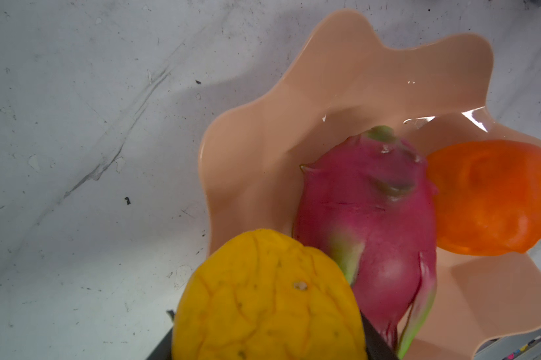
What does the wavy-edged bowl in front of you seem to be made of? Shiny plastic
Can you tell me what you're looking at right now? I see a peach-coloured bowl with a wavy rim on a pale marbled surface, holding a pink dragon fruit and a smooth orange item, with a bumpy yellow object close to me at the bottom of the view.
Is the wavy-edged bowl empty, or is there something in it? There's something in it
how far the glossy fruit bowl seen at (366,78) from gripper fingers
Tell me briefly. It measures 6.1 inches.
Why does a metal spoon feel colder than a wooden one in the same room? Metal conducts heat away from your hand faster than wood does.
